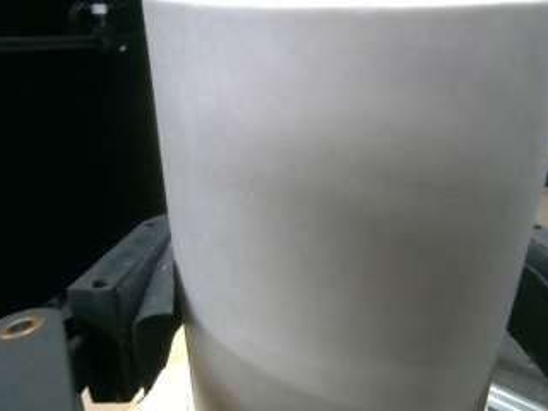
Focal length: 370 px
(1) Is the camera more than 10 cm away from the surface at (x=245, y=365)?
Solution: No.
(2) Is the camera more than 60 cm away from the surface at (x=120, y=60)?
Solution: Yes.
(3) Is the camera more than 10 cm away from the surface at (x=213, y=327)?
Solution: No.
(4) Is the camera more than 10 cm away from the surface at (x=9, y=333)?
Solution: No.
(5) Is the camera more than 70 cm away from the surface at (x=112, y=142)?
Solution: Yes.
(6) Is the camera more than 3.5 cm away from the surface at (x=341, y=187)?
Solution: Yes.
(7) dist the surface at (x=245, y=365) to the surface at (x=9, y=333)? Answer in cm.
Solution: Roughly 4 cm.
